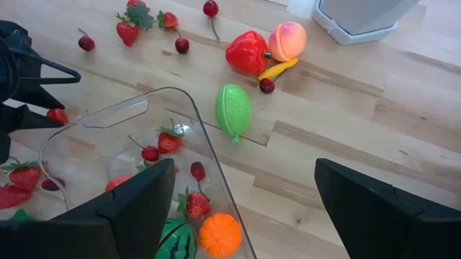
Input: Where does the peach lie, in millimetres, relative to the point between the gripper's closed fingertips? Use camera axes x right, y down, z forward.
Output: (73, -146, 218)
